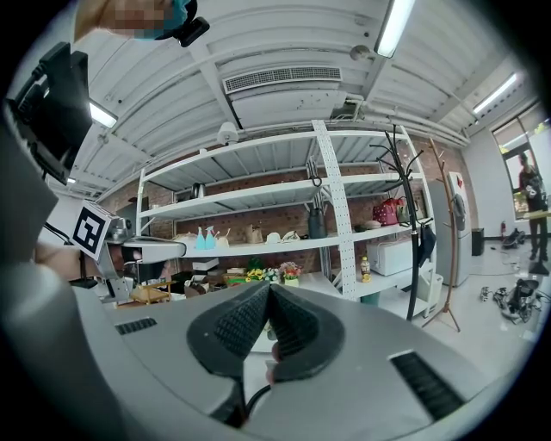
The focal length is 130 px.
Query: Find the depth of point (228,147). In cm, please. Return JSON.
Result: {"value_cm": 96.1}
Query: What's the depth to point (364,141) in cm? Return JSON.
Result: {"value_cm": 98.2}
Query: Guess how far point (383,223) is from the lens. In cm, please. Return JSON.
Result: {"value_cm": 92.4}
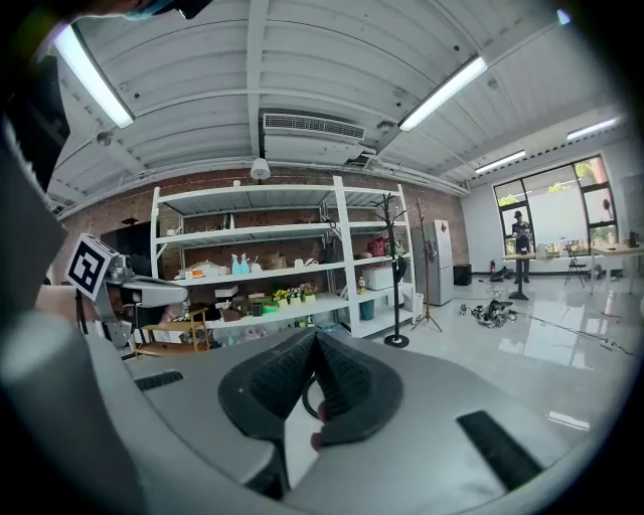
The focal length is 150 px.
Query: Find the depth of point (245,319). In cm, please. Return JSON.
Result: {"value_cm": 127.0}
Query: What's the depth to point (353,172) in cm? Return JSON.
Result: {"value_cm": 235.5}
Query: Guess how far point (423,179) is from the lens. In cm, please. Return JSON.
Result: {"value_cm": 257.8}
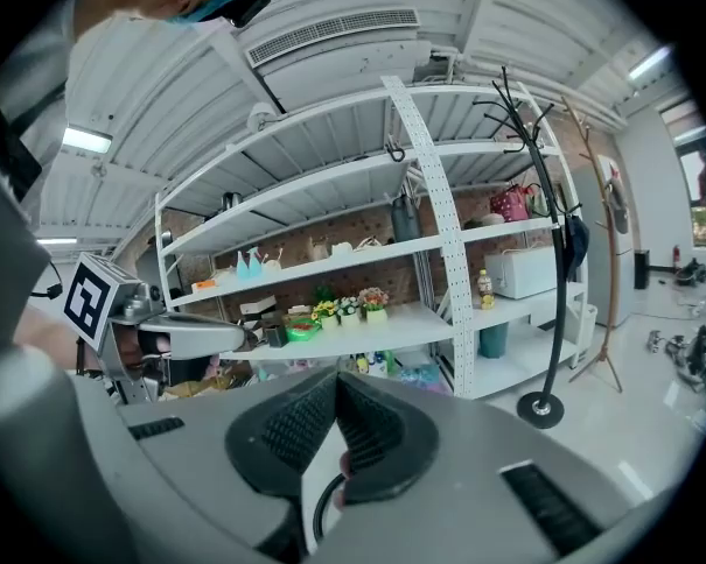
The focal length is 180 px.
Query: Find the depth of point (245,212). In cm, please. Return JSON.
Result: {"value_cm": 85.9}
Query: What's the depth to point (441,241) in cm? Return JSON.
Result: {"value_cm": 71.8}
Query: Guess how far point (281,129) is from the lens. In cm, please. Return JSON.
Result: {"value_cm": 75.6}
